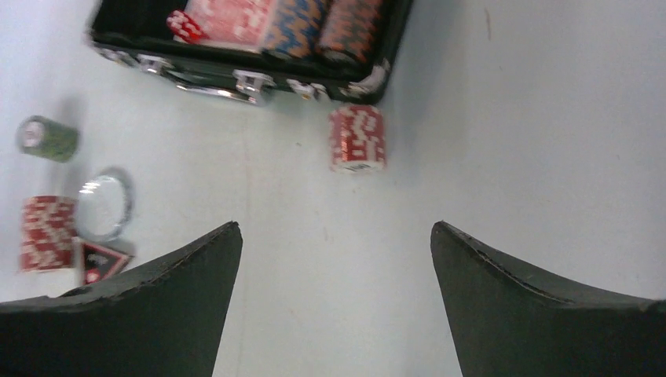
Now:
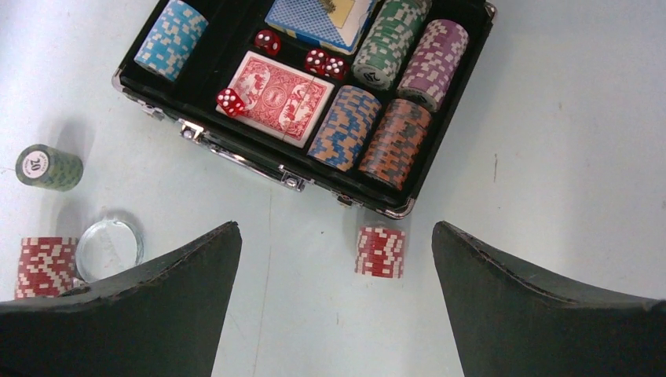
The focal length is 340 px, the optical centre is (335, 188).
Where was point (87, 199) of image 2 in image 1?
[85, 164]
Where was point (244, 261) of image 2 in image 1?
[224, 192]
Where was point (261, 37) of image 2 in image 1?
out of view
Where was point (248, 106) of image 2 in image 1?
[204, 28]
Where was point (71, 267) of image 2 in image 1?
[70, 225]
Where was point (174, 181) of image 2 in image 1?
[155, 128]
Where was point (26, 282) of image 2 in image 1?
[26, 239]
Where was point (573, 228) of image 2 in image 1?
[607, 68]
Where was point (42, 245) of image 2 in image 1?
[38, 203]
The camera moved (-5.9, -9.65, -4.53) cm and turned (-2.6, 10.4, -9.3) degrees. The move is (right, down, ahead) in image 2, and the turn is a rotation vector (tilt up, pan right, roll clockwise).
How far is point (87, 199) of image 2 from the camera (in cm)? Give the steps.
Match in image 1: (85, 164)
Lens distortion: small
Corrected for the turn = (85, 164) rotated by (2.6, -10.4, 9.3) degrees = (-18, 90)
Shift in y = 90 - 199 = -109 px
Pixels from centre = 90 - 188 = -98 px
Depth = (focal length · move down - pixels from centre · move ahead) / shift = (340 · (-9.65) - (-98) · (-4.53)) / (-109) = (-3281 - 443.94) / (-109) = -3724.94 / (-109) = 34.2 cm
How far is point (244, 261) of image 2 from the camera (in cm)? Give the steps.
Match in image 1: (224, 192)
Lens distortion: small
Corrected for the turn = (224, 192) rotated by (2.6, -10.4, 9.3) degrees = (153, 152)
Shift in y = 152 - 261 = -109 px
Pixels from centre = 152 - 188 = -36 px
Depth = (focal length · move down - pixels from centre · move ahead) / shift = (340 · (-9.65) - (-36) · (-4.53)) / (-109) = (-3281 - 163.08) / (-109) = -3444.08 / (-109) = 31.6 cm
